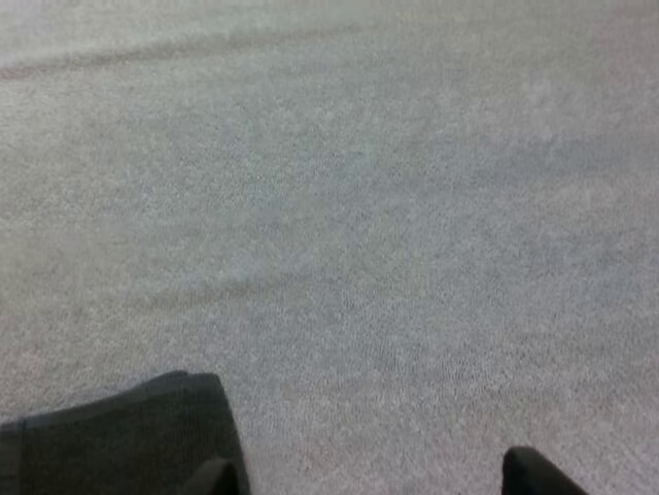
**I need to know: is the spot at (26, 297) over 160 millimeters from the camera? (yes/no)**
Yes.

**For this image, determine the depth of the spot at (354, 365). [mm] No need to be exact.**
The spot at (354, 365) is at a depth of 387 millimeters.

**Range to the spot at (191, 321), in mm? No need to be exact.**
The picture puts the spot at (191, 321) at a depth of 387 millimeters.

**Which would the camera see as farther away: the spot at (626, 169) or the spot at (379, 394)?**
From the camera's viewpoint, the farther of the spot at (626, 169) and the spot at (379, 394) is the spot at (626, 169).

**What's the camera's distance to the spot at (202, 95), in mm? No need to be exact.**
Measured from the camera, the spot at (202, 95) is 459 millimeters away.

